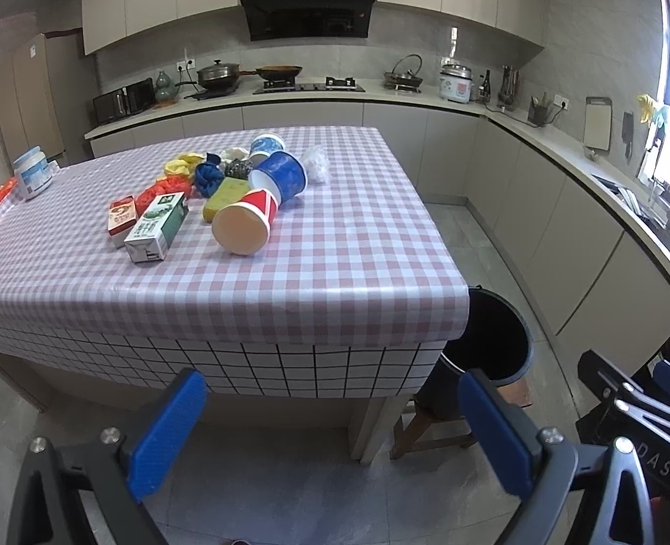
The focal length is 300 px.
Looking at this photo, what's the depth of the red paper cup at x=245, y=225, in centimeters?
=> ~34.2 centimeters.
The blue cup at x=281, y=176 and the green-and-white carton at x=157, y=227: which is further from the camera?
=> The blue cup.
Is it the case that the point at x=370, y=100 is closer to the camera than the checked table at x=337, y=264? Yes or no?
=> No.
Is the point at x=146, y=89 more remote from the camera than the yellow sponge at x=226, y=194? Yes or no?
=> Yes.
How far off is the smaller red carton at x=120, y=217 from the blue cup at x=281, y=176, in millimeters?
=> ~270 millimeters.
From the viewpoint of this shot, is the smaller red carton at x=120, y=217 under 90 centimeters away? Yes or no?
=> Yes.
